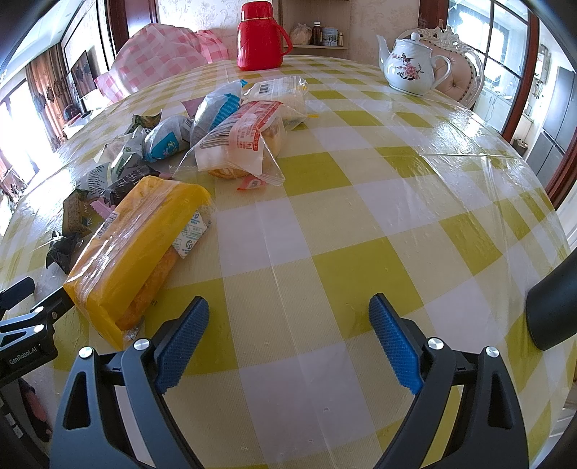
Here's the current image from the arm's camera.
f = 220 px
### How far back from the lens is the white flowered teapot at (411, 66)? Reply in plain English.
Depth: 32.0 cm.

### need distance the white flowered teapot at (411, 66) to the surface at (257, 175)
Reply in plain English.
About 47.4 cm apart.

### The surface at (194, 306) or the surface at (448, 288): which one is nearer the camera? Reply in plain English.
It looks like the surface at (194, 306) is nearer.

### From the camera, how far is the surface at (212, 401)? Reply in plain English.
It's about 8.8 cm away.

